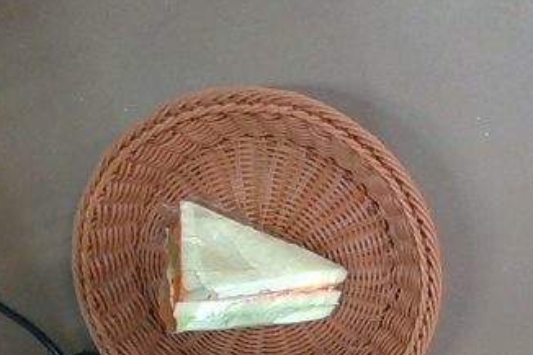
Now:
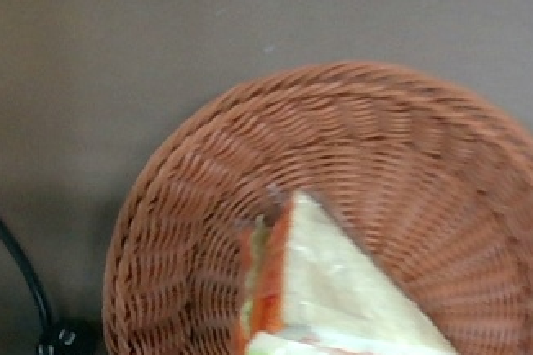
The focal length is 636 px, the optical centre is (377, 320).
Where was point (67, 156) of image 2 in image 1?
[26, 241]
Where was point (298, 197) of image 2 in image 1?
[182, 205]
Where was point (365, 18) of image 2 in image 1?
[179, 60]
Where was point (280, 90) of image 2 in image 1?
[136, 139]
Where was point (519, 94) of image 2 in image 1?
[307, 66]
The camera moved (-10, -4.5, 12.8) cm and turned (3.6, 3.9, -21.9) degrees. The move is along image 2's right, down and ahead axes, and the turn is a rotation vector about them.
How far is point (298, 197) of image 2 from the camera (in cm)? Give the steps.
Match in image 1: (182, 205)
Lens distortion: small
Without the rotation = (182, 205) rotated by (-3.6, -3.9, 21.9) degrees = (188, 170)
Disparity in x = 188 − 298 = -110 px
Pixels from centre = 188 − 377 = -189 px
Depth = (focal length × move right − pixels from centre × move ahead) / disparity = (636 × (-10) − (-189) × 12.8) / (-110) = (-6360 − (-2419.2)) / (-110) = -3940.8 / (-110) = 35.8 cm
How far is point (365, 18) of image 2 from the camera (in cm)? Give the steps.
Match in image 1: (179, 60)
Lens distortion: small
Without the rotation = (179, 60) rotated by (-3.6, -3.9, 21.9) degrees = (242, 38)
Disparity in x = 242 − 365 = -123 px
Pixels from centre = 242 − 377 = -135 px
Depth = (focal length × move right − pixels from centre × move ahead) / disparity = (636 × (-10) − (-135) × 12.8) / (-123) = (-6360 − (-1728)) / (-123) = -4632 / (-123) = 37.7 cm
